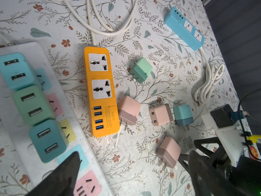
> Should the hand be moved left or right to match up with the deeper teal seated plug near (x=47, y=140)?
Left
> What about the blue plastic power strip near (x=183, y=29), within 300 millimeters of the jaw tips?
No
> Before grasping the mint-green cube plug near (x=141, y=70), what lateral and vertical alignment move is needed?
Right: 18 millimeters and up: 0 millimeters
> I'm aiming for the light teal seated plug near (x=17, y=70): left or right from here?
Left
